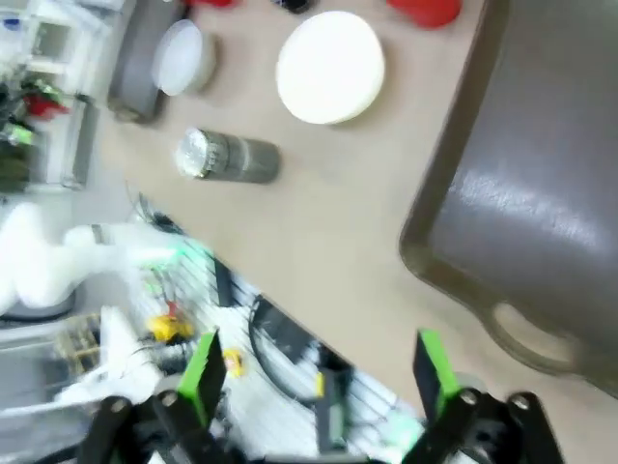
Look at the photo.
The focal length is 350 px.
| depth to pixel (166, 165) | 572 mm |
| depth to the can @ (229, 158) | 343 mm |
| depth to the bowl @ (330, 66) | 319 mm |
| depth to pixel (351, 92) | 310 mm |
